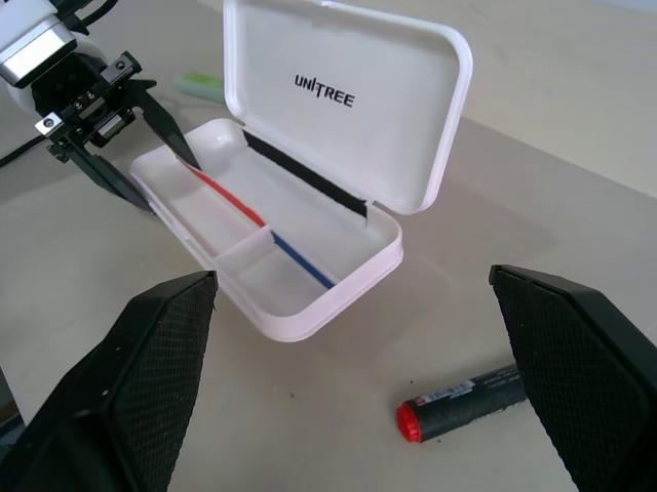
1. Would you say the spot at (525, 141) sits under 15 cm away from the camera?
No.
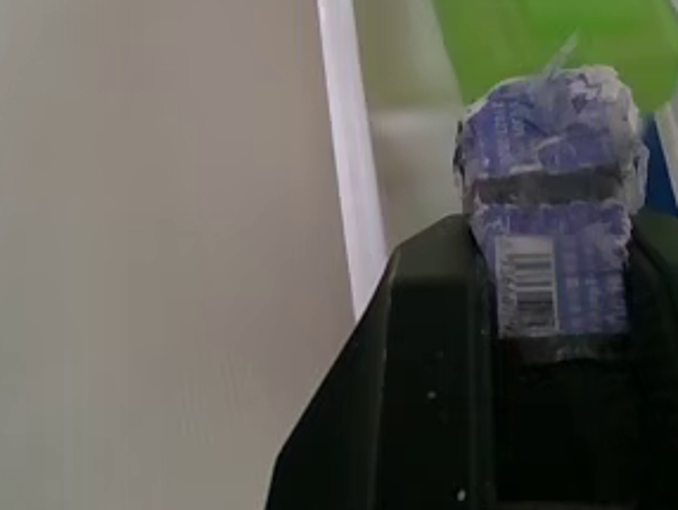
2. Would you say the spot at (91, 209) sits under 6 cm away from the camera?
No.
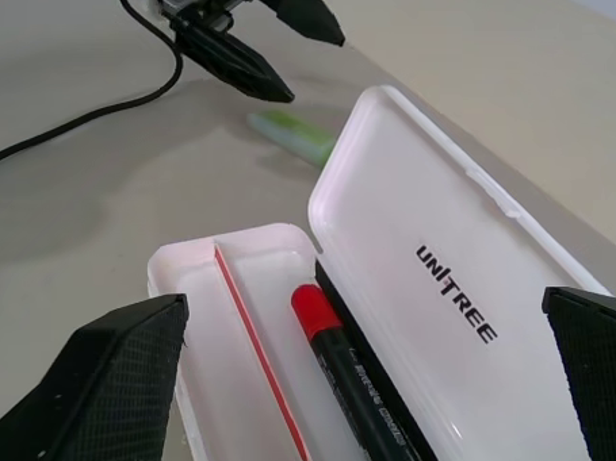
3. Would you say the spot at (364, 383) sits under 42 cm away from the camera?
Yes.
